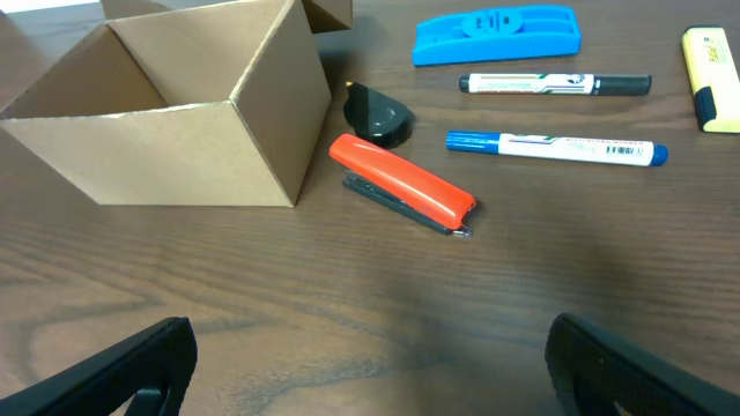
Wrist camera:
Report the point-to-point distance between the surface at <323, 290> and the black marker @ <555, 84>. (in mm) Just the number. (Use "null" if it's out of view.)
237
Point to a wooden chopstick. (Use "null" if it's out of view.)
null
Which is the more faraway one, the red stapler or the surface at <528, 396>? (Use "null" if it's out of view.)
red stapler
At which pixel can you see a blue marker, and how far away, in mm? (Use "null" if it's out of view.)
<555, 147>, 253 mm
